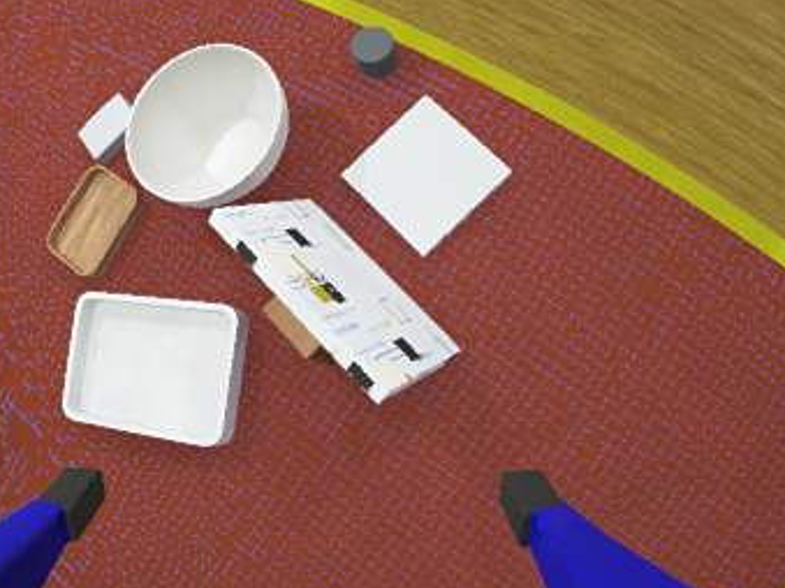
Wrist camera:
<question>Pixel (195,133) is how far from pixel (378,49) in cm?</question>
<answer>18 cm</answer>
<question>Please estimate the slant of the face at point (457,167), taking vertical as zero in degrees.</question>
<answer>90 degrees</answer>
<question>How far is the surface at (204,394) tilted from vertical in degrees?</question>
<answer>90 degrees</answer>
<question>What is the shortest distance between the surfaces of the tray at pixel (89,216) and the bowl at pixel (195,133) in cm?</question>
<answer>4 cm</answer>
